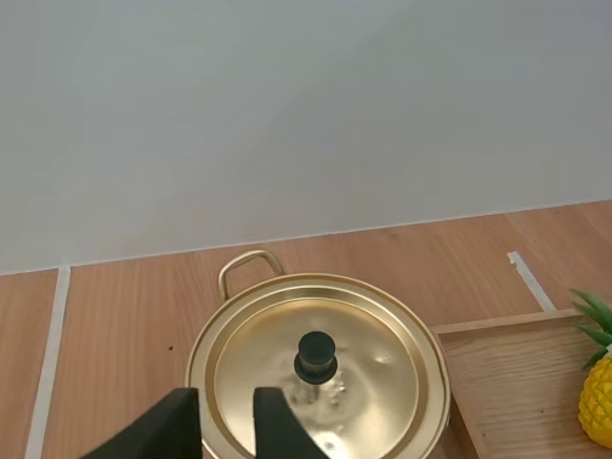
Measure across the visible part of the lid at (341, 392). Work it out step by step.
True span ≈ 16.8 cm
Endpoints: (192, 351), (446, 422)
Apparent span = √((446 − 192)² + (422 − 351)²) = 264 px
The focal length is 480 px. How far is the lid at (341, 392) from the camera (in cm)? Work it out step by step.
Distance = focal length × true span / apparent span = 480 × 16.8 / 264 = 30.5 cm
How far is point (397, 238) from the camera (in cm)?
49.5
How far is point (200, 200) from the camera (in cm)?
44.5
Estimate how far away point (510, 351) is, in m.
0.39
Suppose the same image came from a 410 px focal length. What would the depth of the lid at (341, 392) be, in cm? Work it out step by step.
Distance = focal length × true span / apparent span = 410 × 16.8 / 264 = 26.1 cm
